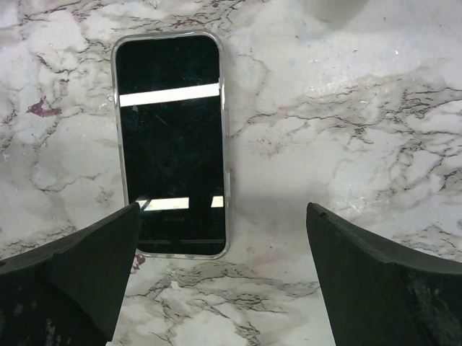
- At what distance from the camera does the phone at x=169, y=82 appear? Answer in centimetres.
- ~18.2 cm
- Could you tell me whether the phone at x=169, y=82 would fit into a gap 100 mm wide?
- yes
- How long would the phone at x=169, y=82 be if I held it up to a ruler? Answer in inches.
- ~6.0 in
